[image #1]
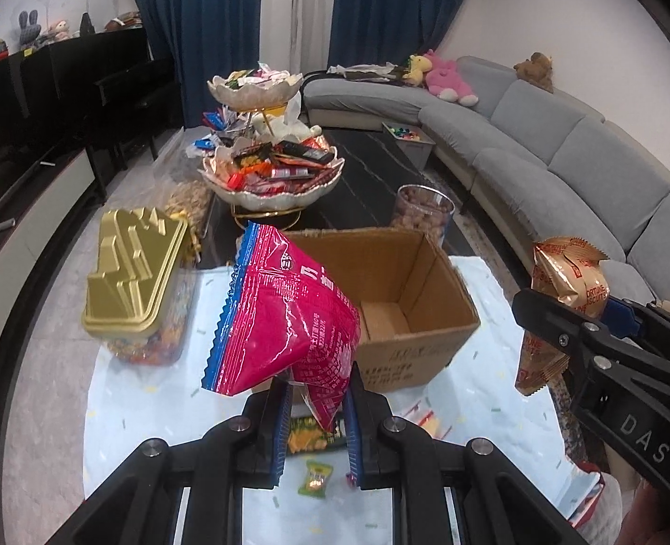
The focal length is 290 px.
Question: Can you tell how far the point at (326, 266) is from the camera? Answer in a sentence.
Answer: Measured from the camera, the point at (326, 266) is 36.6 cm away.

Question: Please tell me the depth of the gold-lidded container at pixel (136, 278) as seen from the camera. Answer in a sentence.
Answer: From where the picture was taken, the gold-lidded container at pixel (136, 278) is about 28.7 cm away.

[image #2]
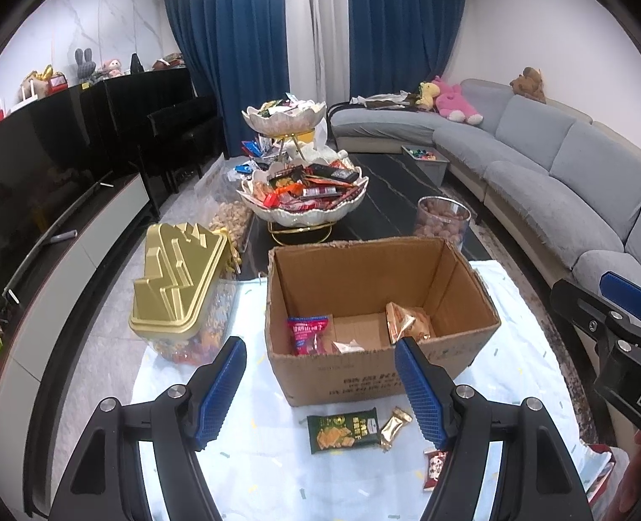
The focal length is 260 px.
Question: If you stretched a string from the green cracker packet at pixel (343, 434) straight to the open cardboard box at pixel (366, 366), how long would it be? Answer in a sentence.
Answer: distance from the green cracker packet at pixel (343, 434) to the open cardboard box at pixel (366, 366) is roughly 11.7 cm

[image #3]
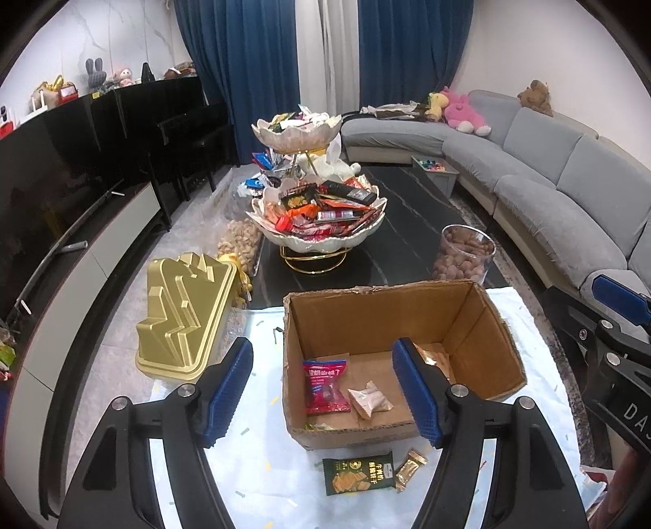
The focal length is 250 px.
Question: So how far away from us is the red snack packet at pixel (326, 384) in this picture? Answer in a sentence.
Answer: The depth of the red snack packet at pixel (326, 384) is 30.0 cm.

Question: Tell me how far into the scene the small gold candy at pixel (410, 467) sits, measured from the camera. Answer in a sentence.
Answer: The estimated depth of the small gold candy at pixel (410, 467) from the camera is 23.4 cm.

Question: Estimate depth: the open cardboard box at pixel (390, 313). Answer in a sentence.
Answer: Looking through the camera, the open cardboard box at pixel (390, 313) is about 29.5 cm away.

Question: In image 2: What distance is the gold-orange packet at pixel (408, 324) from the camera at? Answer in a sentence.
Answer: Looking through the camera, the gold-orange packet at pixel (408, 324) is about 33.5 cm away.

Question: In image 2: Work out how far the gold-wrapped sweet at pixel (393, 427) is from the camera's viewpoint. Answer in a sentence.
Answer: Measured from the camera, the gold-wrapped sweet at pixel (393, 427) is 26.4 cm away.

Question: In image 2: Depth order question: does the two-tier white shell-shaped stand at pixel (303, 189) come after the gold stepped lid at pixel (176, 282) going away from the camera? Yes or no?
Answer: yes

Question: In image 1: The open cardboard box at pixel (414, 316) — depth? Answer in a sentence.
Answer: The camera is separated from the open cardboard box at pixel (414, 316) by 40.6 cm.

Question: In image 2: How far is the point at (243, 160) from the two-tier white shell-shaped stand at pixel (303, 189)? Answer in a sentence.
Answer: As the crow flies, the point at (243, 160) to the two-tier white shell-shaped stand at pixel (303, 189) is 206.4 cm.

